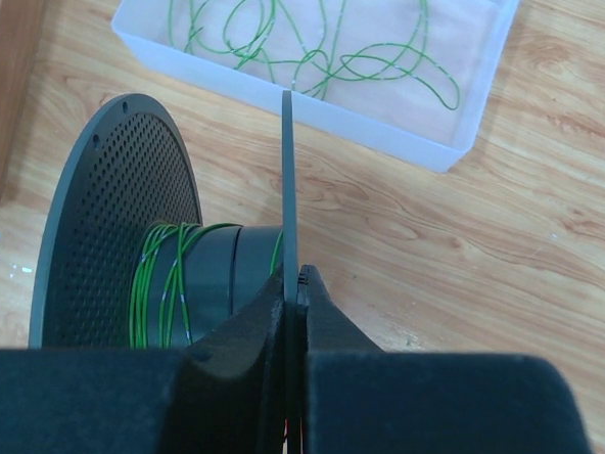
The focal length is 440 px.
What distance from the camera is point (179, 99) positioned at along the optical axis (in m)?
0.387

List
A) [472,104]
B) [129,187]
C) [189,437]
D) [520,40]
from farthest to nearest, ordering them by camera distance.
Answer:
[520,40] > [472,104] > [129,187] > [189,437]

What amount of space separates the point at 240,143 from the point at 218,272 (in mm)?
225

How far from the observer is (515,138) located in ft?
1.211

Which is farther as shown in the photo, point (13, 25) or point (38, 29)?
point (38, 29)

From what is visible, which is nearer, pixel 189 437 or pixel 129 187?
pixel 189 437

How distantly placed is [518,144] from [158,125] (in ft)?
1.000

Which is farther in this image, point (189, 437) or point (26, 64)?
point (26, 64)

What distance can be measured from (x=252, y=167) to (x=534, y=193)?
0.784 ft

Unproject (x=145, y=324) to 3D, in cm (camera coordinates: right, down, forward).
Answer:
(-5.8, 3.6, 16.5)

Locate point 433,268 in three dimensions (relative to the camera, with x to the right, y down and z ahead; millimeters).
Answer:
(108, 34, 357)

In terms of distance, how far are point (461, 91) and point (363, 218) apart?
0.464 ft

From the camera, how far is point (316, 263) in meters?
0.361

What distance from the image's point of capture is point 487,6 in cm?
38.5

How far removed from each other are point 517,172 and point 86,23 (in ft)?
1.336

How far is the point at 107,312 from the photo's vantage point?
0.151 m

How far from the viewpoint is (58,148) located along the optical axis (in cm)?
38.6

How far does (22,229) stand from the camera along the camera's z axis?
1.234 ft

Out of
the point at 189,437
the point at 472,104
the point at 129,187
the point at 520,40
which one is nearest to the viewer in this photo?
the point at 189,437

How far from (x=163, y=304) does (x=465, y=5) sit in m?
0.374

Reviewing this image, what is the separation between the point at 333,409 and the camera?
0.103 feet

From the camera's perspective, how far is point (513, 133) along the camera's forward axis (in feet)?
1.214

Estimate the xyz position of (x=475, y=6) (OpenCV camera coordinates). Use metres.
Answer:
(0.156, -0.199, 0.385)
